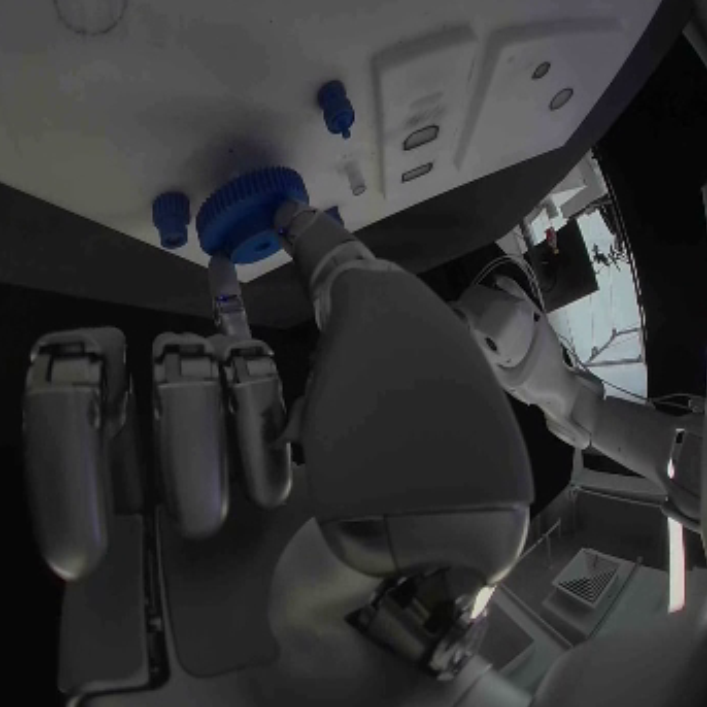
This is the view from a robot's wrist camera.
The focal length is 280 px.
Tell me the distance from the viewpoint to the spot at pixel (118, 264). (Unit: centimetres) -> Maybe 14.6 centimetres.
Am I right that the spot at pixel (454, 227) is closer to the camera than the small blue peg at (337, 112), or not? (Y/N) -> N
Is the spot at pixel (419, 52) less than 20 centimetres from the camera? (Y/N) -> Y
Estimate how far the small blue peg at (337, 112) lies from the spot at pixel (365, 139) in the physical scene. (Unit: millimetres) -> Just about 49 millimetres.
